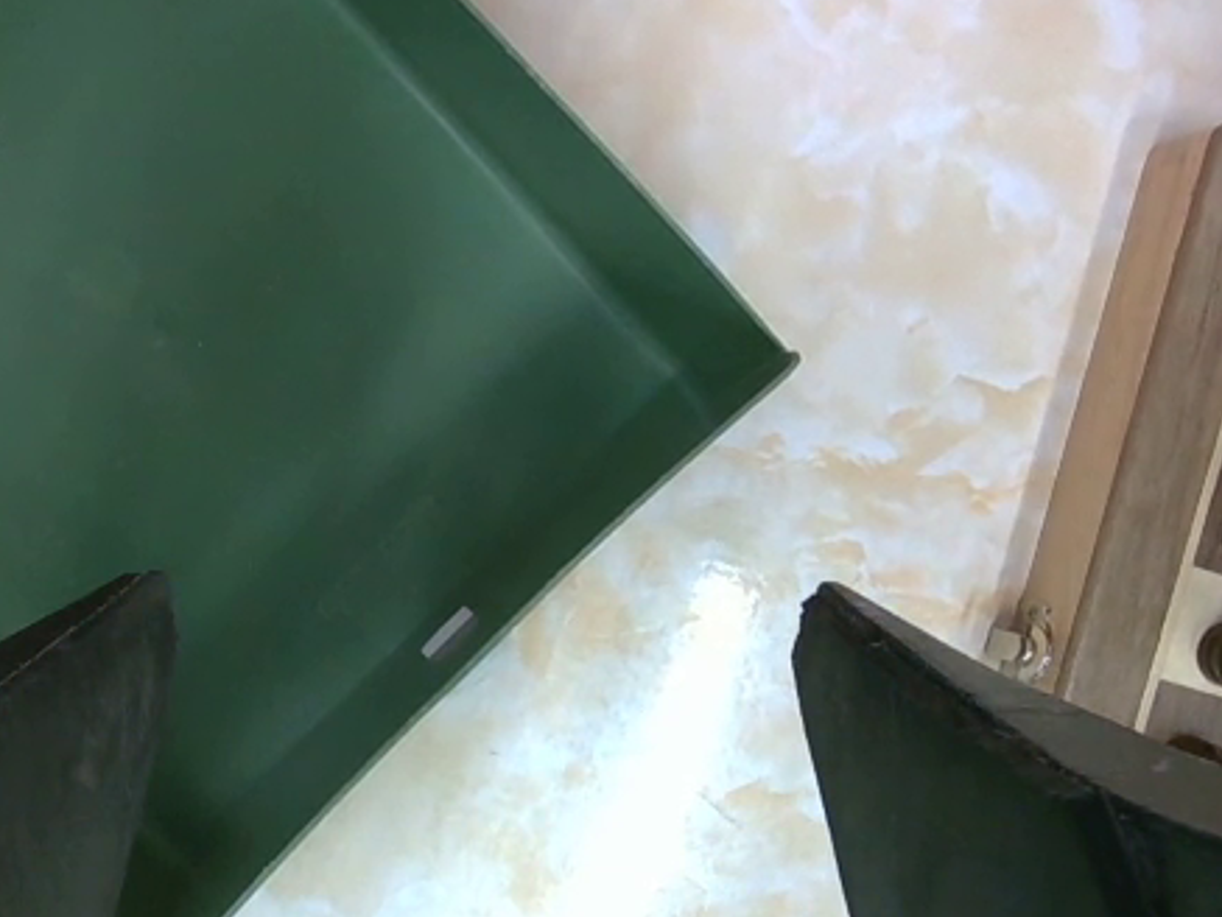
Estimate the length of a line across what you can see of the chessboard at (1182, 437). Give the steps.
Physical span ≈ 15.6 cm
Endpoints: (1182, 143), (1182, 733)
Span in the image = 733 - 143 = 590 px
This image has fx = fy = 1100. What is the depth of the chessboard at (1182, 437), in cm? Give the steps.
Depth = focal length × physical span / span in the image = 1100 × 15.6 / 590 = 29.1 cm
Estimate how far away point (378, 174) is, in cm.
27.0
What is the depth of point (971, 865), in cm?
9.4
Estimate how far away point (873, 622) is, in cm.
12.4
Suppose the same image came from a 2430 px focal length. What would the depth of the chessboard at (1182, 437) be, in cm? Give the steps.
Depth = focal length × physical span / span in the image = 2430 × 15.6 / 590 = 64.3 cm
